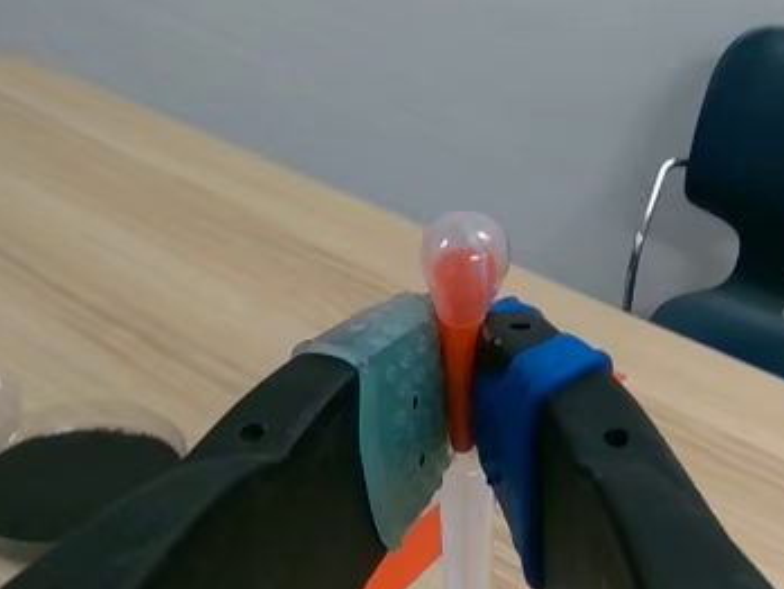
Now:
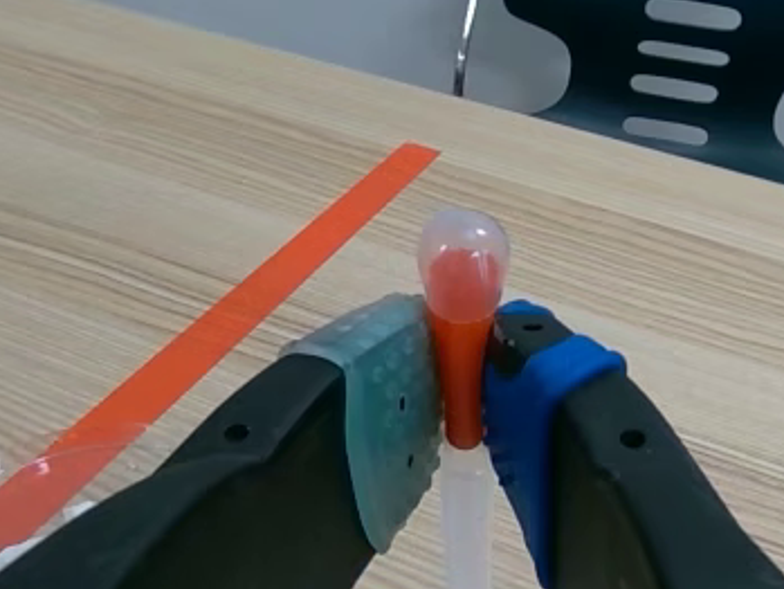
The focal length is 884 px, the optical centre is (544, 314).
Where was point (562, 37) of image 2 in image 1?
[735, 226]
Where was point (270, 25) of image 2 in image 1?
[472, 187]
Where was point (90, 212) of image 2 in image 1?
hidden
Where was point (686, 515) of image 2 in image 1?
on the gripper
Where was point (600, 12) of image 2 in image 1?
[773, 208]
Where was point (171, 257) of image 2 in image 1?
hidden
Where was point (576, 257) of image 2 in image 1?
[734, 497]
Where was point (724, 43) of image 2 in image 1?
out of view
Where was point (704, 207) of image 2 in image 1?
out of view
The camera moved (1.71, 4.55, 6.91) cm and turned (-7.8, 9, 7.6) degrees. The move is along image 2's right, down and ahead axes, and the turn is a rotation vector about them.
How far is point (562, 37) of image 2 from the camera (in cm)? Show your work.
In image 1: (735, 226)
Lens distortion: small
With the camera's turn undone = (735, 226) rotated by (7.8, -9, -7.6) degrees = (575, 90)
Parallax in y = 90 - 37 = 53 px
Pixels from centre = 90 - 314 = -224 px
Depth = (focal length * move down - pixels from centre * move ahead) / parallax = (884 * 4.55 - (-224) * 6.91) / 53 = (4022.2 - (-1547.84)) / 53 = 5570.04 / 53 = 105.1 cm
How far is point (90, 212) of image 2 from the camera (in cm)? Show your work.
In image 1: hidden, so can't triangulate
Estimated depth ~ 35.8 cm
